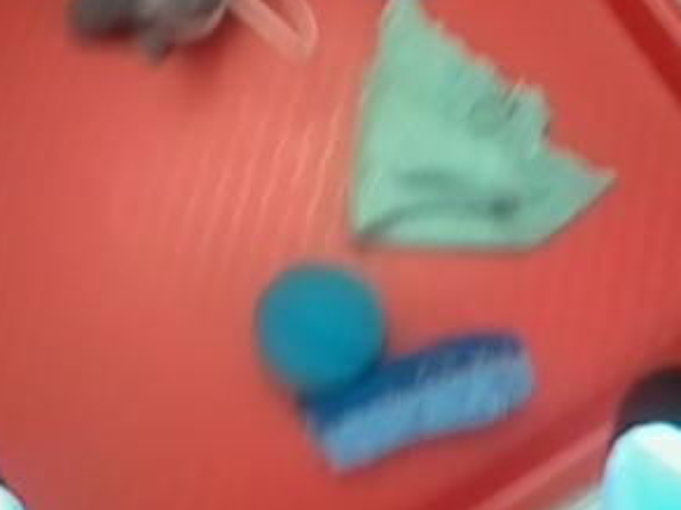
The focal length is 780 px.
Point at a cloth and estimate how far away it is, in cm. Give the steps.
Pixel: (457, 136)
Edges: (360, 93), (545, 239)
Size in the image = √((545 − 360)² + (239 − 93)²) = 236 px
Physical size ≈ 8.2 cm
Distance from the camera = focal length × physical size / size in the image = 780 × 8.2 / 236 = 27.1 cm
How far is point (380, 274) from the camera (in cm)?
27.0
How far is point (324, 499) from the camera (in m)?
0.255
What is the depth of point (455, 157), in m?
0.258
